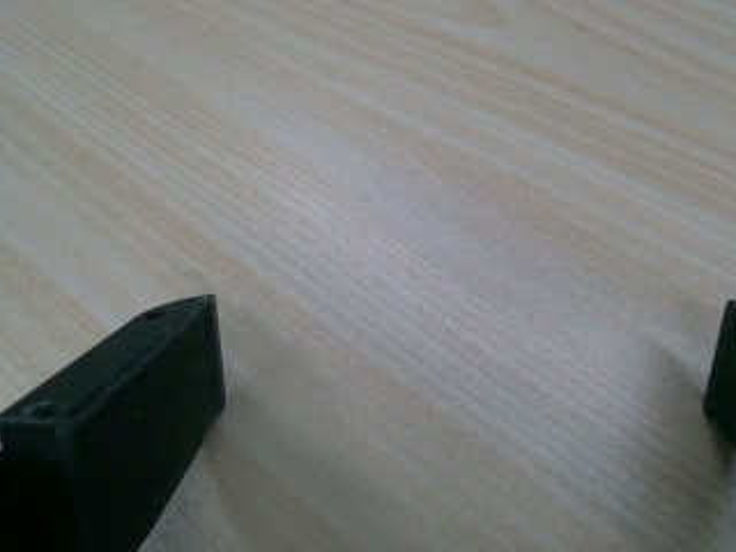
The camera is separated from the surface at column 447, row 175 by 12cm.
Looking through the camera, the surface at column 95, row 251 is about 12cm away.
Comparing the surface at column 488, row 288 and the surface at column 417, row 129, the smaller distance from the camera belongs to the surface at column 488, row 288.
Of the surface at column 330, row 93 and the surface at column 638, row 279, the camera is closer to the surface at column 638, row 279.
